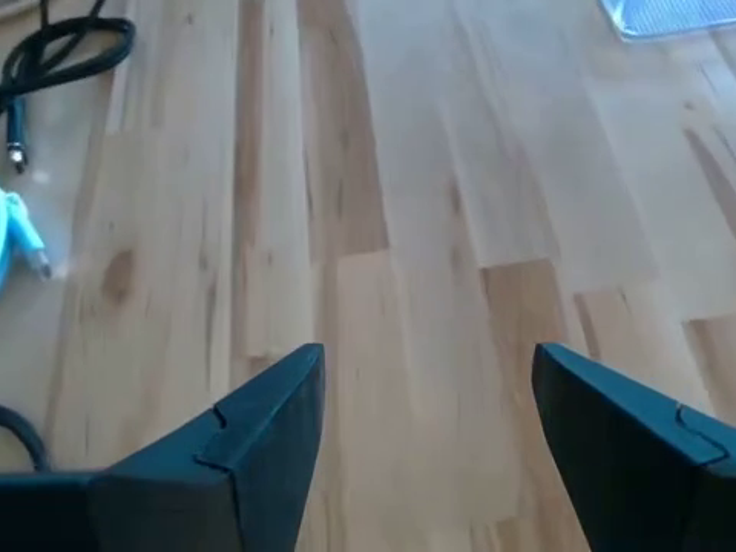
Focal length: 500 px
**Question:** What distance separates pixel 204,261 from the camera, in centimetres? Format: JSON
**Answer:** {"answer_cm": 28.1}

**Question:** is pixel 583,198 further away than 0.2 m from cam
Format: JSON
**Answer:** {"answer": true}

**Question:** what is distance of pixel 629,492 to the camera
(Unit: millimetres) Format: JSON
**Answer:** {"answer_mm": 70}

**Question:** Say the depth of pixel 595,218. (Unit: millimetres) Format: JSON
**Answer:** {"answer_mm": 263}

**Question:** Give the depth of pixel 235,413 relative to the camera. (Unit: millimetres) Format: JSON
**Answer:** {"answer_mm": 72}

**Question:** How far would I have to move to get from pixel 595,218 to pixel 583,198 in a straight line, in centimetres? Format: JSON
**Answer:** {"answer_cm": 1.4}

